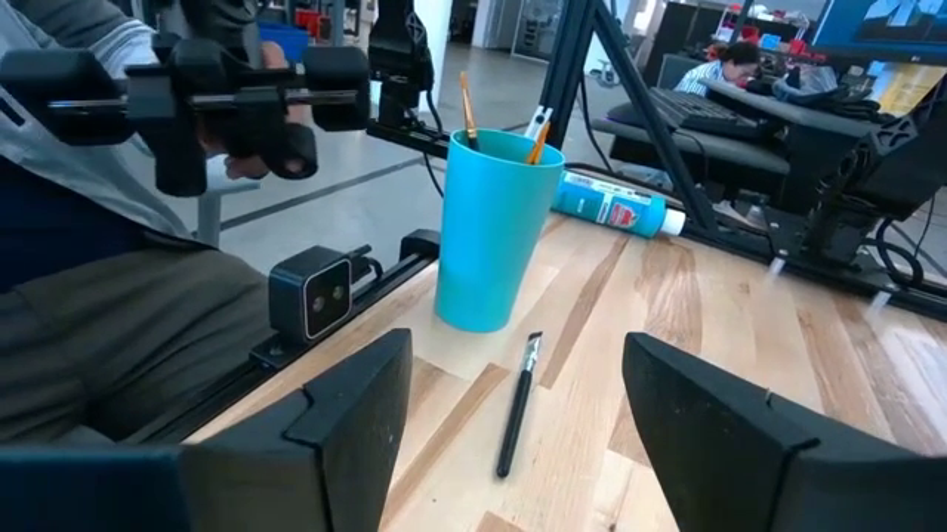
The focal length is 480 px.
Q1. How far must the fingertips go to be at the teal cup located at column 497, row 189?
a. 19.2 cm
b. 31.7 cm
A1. a. 19.2 cm

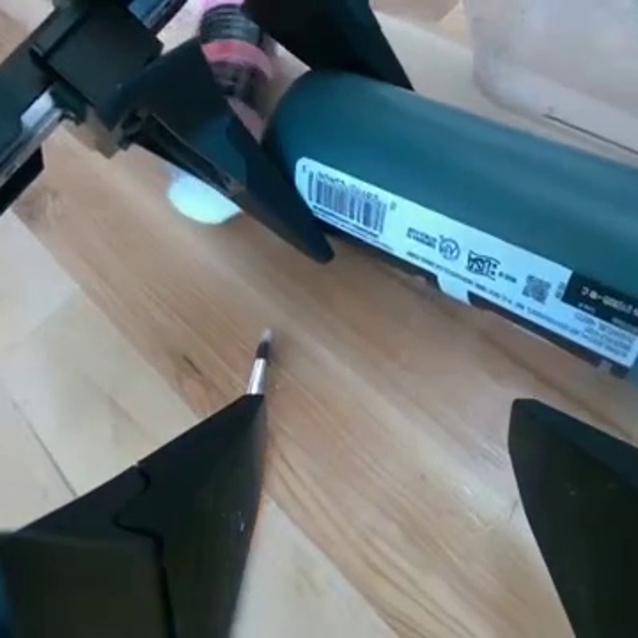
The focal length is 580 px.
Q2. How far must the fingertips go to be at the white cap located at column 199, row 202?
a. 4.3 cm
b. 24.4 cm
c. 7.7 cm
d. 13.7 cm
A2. d. 13.7 cm

